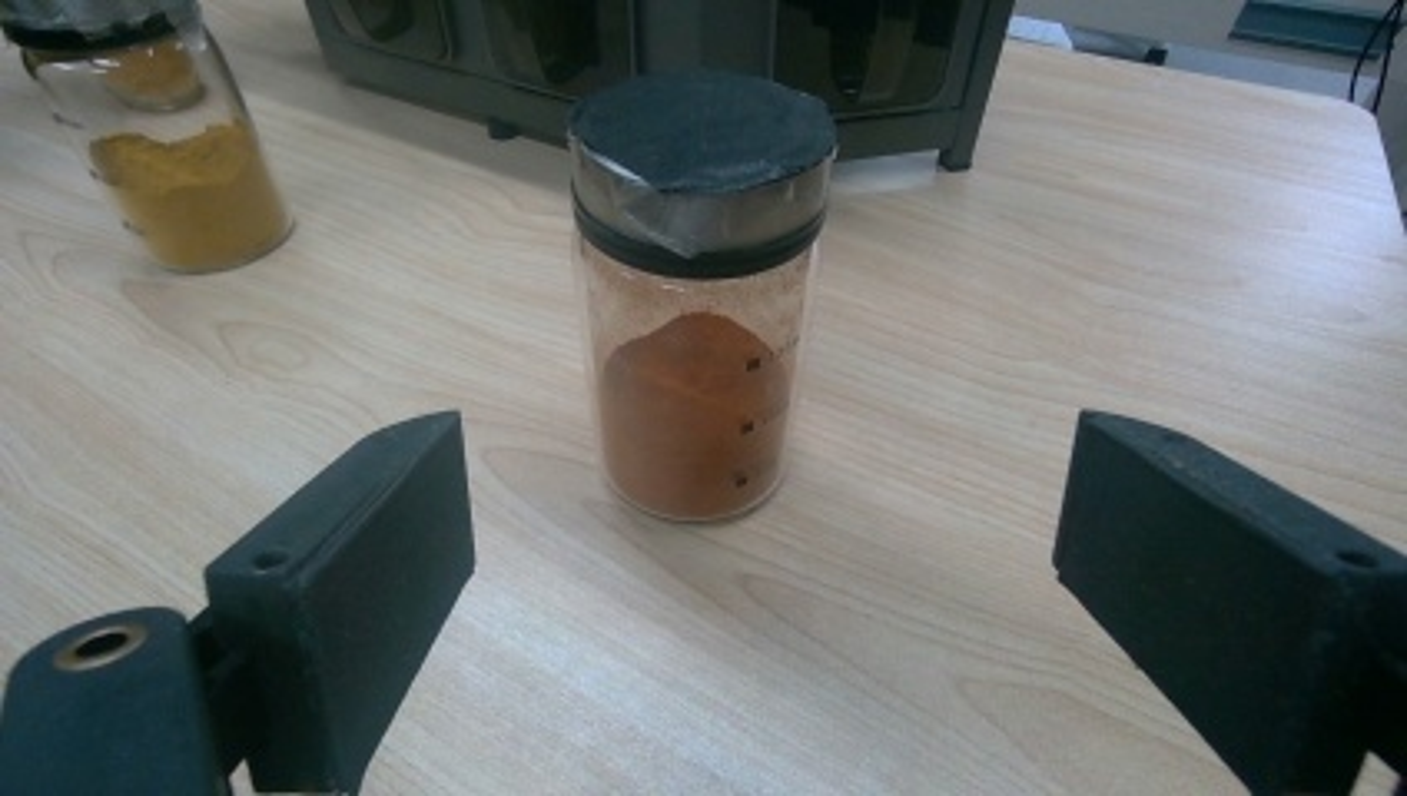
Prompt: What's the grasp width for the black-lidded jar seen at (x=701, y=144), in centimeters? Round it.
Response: Roughly 5 centimeters.

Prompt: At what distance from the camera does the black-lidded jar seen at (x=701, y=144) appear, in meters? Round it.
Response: Looks like 0.15 meters.

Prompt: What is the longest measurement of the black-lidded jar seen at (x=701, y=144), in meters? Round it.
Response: About 0.11 meters, I think.

